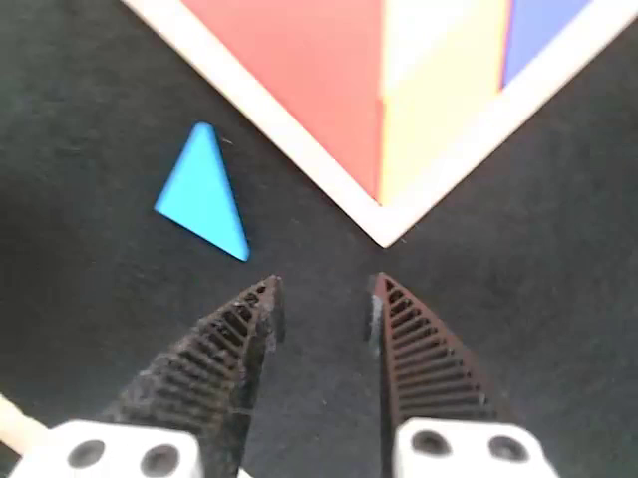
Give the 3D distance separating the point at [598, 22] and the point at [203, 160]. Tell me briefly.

5.2 inches

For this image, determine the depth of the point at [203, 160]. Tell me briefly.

It's roughly 5.9 inches from the lens.

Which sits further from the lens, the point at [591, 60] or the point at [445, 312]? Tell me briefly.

The point at [445, 312] sits farther back.

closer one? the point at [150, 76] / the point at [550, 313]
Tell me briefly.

That would be the point at [150, 76].

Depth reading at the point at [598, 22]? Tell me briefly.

Looks like 5.5 inches.

